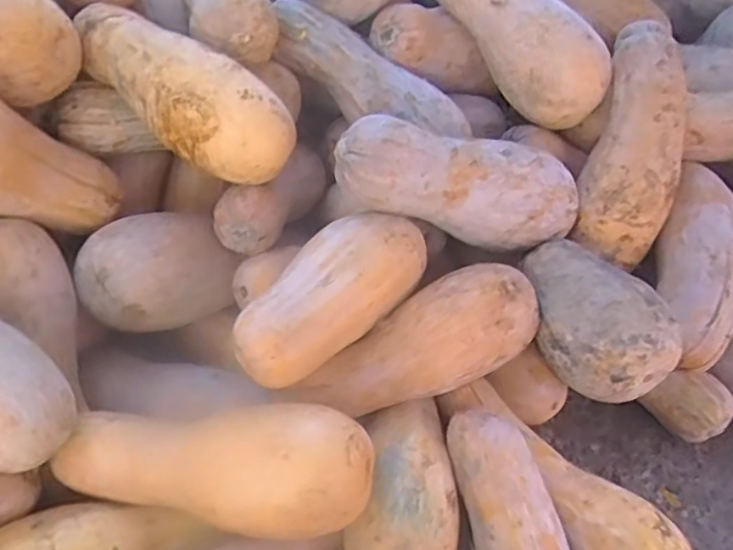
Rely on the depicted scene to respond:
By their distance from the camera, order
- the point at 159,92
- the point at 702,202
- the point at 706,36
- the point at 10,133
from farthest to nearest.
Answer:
the point at 706,36 → the point at 702,202 → the point at 159,92 → the point at 10,133

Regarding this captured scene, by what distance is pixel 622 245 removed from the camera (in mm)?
977

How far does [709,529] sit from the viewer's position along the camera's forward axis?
2.897 ft

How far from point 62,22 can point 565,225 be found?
737 millimetres

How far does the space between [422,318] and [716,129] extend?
0.63 metres

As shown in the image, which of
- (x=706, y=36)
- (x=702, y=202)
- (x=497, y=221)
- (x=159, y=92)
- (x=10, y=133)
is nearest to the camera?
(x=10, y=133)

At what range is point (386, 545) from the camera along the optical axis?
28.34 inches

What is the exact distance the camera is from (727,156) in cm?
108.9

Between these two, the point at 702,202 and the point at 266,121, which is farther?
the point at 702,202

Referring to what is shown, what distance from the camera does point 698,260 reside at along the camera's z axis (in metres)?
0.94

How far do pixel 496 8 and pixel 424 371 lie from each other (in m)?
0.58

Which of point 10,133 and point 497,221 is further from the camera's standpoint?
point 497,221

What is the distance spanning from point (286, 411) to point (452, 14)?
71.0 cm

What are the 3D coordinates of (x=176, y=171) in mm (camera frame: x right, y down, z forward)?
(-311, -169, 1046)

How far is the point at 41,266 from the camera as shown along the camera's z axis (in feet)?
2.63

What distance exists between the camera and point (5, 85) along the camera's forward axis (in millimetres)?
776

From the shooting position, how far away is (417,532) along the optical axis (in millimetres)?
727

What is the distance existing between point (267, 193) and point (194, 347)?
248 millimetres

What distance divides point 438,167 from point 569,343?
0.955 ft

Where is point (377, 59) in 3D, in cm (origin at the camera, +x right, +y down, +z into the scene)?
(1.8, -34.2, 101.2)

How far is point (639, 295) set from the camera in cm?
83.0

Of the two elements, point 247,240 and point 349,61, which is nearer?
point 247,240

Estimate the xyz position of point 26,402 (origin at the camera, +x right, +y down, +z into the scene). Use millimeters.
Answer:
(-357, 134, 671)
